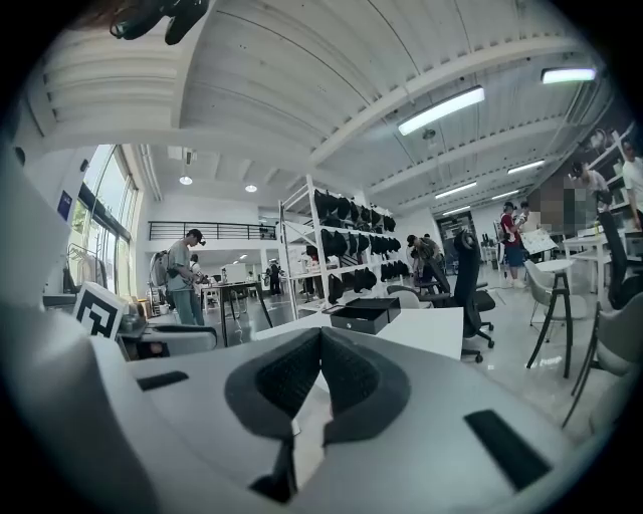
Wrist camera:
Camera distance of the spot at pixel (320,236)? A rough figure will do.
1.3 m

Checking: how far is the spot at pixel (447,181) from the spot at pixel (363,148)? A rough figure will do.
2.9 m

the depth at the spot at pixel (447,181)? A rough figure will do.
3.1 m

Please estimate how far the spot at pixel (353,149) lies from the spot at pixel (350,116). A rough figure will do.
0.6 m

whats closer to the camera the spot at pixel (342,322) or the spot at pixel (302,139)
the spot at pixel (342,322)

